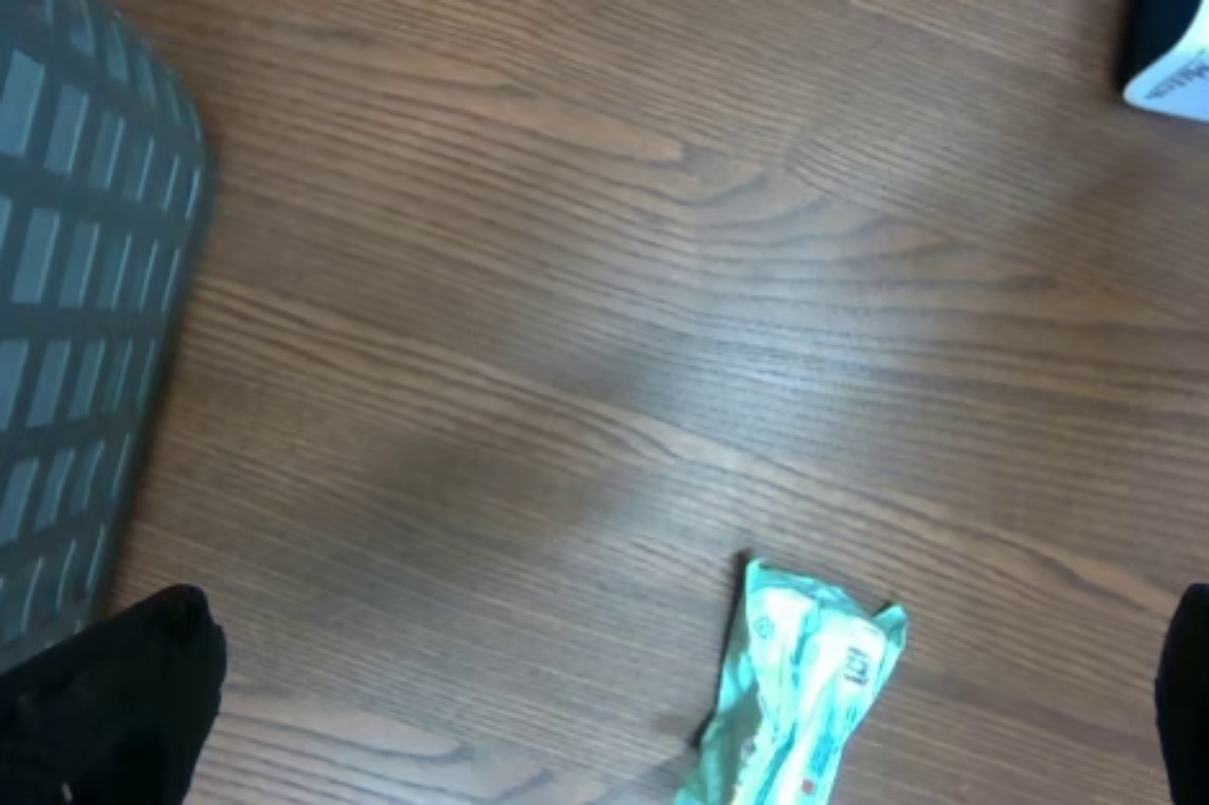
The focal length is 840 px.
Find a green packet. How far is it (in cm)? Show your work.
Position in the image: (809, 662)
Edge pixels: (720, 683), (855, 725)
Apparent span = sqrt((855 - 720)^2 + (725 - 683)^2) = 141 px
True span ≈ 5.9 cm
Depth = focal length * true span / apparent span = 840 * 5.9 / 141 = 35.1 cm
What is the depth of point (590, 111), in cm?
37.7
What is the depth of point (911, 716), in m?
0.381
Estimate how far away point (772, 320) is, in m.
0.380
